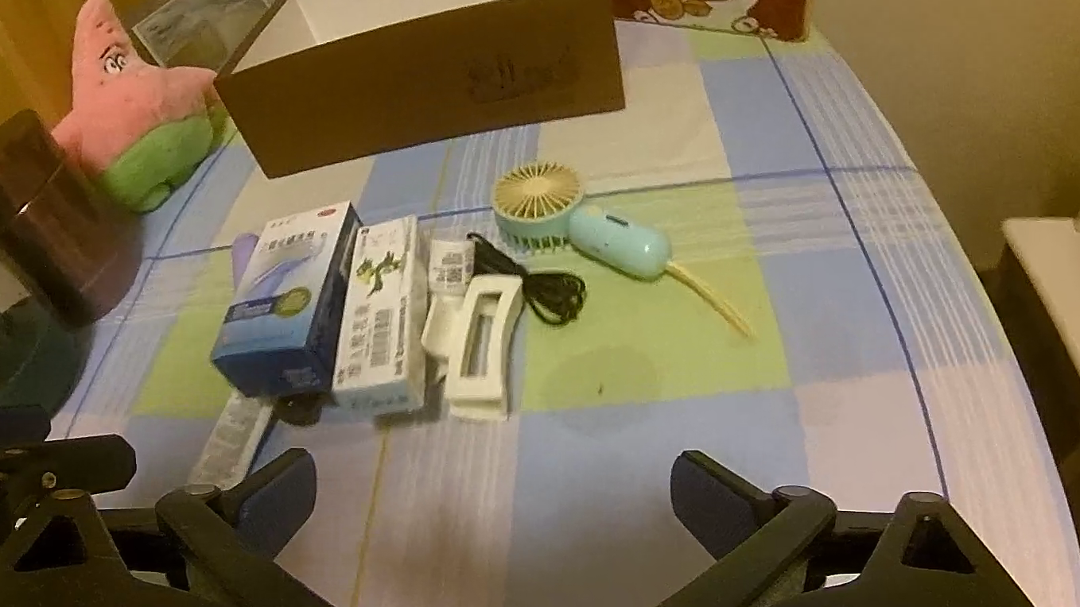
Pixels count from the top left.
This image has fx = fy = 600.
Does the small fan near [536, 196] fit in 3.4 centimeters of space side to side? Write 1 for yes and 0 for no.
0

